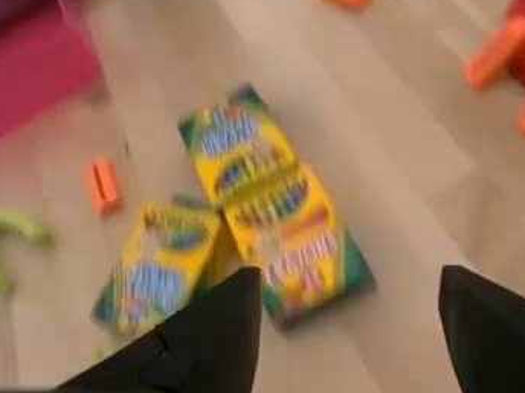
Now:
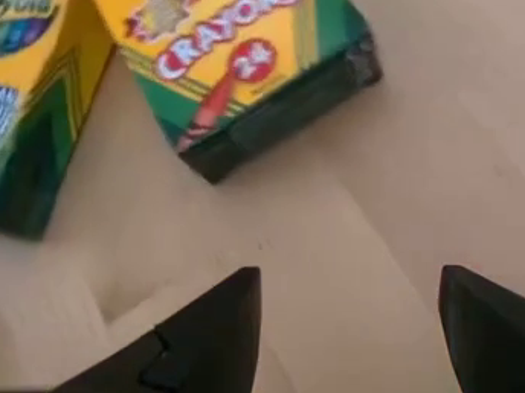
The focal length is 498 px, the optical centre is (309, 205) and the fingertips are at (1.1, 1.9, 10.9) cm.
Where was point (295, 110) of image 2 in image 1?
[331, 304]
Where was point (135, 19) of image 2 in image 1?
[253, 248]
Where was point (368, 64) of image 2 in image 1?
[369, 284]
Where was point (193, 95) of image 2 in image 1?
[282, 294]
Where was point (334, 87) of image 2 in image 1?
[351, 294]
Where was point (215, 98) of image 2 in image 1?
[293, 298]
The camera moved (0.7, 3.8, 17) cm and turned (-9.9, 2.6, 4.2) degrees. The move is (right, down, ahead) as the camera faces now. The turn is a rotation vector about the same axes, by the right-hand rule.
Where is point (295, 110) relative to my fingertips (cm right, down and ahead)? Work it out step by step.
In image 1: (331, 304)
Lens distortion: small
Corrected for the turn = (331, 304) rotated by (9.9, -2.6, -4.2) degrees = (312, 216)
Shift in y = 216 − 110 = 106 px
Pixels from centre = 216 − 205 = 11 px
Depth = (focal length × move down − pixels from centre × move ahead) / shift = (498 × 3.8 − 11 × 17) / 106 = (1892.4 − 187) / 106 = 1705.4 / 106 = 16.1 cm
Right of the camera = (x − centre x) × depth / focal length = (295 − 309) × 16.1 / 498 = -0.5 cm
Down from the camera = (y − centre y) × depth / focal length = (110 − 205) × 16.1 / 498 = -3.1 cm
Offset = (right, down, depth) − fingertips = (-0.5, -3.1, 16.1) − (1.1, 1.9, 10.9) = (-1.6, -5.0, 5.2) cm
Would the fingertips close on that exact spot? no
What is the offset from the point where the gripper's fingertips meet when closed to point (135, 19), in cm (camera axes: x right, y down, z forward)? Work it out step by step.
In image 1: (253, 248)
Lens distortion: small
Corrected for the turn = (253, 248) rotated by (9.9, -2.6, -4.2) degrees = (230, 167)
Shift in y = 167 − 19 = 148 px
Pixels from centre = 167 − 205 = -38 px
Depth = (focal length × move down − pixels from centre × move ahead) / shift = (498 × 3.8 − (-38) × 17) / 148 = (1892.4 − (-646)) / 148 = 2538.4 / 148 = 17.2 cm
Right of the camera = (x − centre x) × depth / focal length = (135 − 309) × 17.2 / 498 = -6.0 cm
Down from the camera = (y − centre y) × depth / focal length = (19 − 205) × 17.2 / 498 = -6.4 cm
Offset = (right, down, depth) − fingertips = (-6.0, -6.4, 17.2) − (1.1, 1.9, 10.9) = (-7.1, -8.3, 6.3) cm
Would the fingertips close on that exact spot? no
